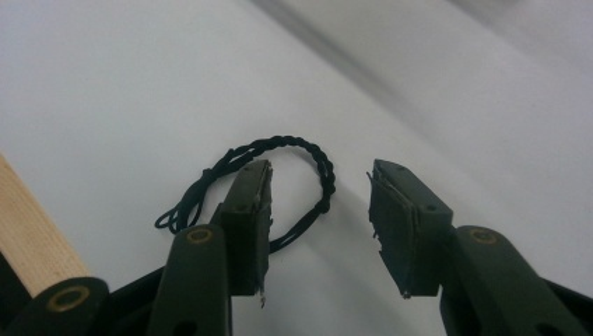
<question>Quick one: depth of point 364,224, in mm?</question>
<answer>That's 125mm.</answer>
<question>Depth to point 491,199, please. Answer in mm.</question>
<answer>I'd say 128mm.</answer>
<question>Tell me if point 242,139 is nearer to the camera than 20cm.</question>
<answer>yep</answer>
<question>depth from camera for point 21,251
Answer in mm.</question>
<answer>Somewhere near 131mm.</answer>
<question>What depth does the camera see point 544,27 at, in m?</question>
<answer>About 0.149m.</answer>
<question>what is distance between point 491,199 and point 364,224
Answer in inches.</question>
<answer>The distance is about 2.2in.</answer>
